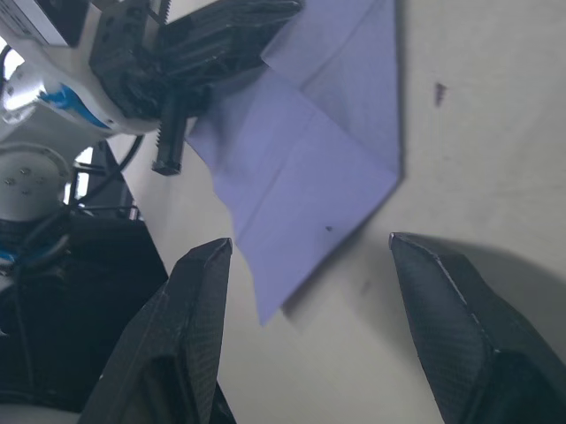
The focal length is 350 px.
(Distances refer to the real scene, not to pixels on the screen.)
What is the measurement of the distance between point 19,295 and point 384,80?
33.1 centimetres

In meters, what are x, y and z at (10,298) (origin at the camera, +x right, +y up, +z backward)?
(-0.230, -0.074, -0.287)

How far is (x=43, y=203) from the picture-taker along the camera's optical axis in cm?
25.7

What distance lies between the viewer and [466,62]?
9.5 centimetres

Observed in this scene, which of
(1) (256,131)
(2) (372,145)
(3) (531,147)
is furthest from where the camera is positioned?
(1) (256,131)

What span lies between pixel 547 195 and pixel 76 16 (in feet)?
0.633

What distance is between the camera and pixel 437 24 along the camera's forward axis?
101 millimetres

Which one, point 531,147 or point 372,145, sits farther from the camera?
point 372,145

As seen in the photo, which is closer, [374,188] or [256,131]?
[374,188]

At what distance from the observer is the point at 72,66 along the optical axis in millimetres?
162

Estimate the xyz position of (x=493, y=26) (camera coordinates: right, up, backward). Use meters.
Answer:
(0.056, 0.048, -0.090)

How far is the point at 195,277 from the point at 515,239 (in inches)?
3.06

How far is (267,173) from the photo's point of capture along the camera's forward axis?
16.8 centimetres

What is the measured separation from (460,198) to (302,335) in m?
0.084

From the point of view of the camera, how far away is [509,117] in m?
0.087

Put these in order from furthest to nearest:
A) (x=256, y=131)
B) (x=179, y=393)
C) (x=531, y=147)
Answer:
(x=256, y=131), (x=531, y=147), (x=179, y=393)

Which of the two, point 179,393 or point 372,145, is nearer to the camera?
point 179,393

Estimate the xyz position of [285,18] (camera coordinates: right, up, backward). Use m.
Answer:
(0.001, 0.082, -0.148)

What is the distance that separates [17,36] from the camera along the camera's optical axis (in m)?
0.147

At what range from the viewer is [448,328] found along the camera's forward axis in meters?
0.069

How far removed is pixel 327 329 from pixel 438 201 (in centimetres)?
6.5

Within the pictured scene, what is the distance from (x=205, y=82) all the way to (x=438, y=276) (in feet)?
0.487

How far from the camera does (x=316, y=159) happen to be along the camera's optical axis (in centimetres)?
13.7
